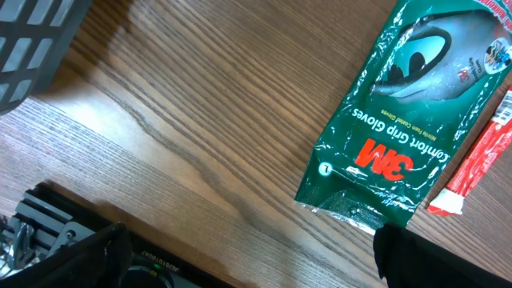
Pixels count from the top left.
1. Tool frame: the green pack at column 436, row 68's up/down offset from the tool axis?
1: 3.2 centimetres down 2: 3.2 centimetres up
2
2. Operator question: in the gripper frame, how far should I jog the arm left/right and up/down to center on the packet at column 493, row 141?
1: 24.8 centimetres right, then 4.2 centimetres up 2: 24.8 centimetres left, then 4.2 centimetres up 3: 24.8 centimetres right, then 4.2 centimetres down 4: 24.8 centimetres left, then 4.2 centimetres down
3
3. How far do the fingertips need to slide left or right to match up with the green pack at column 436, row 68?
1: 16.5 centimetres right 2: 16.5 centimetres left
1
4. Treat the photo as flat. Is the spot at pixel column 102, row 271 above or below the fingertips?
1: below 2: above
1
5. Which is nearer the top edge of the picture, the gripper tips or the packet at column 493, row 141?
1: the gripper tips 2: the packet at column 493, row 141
2
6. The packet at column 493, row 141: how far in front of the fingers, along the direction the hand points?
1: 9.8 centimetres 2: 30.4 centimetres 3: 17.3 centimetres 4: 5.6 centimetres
3
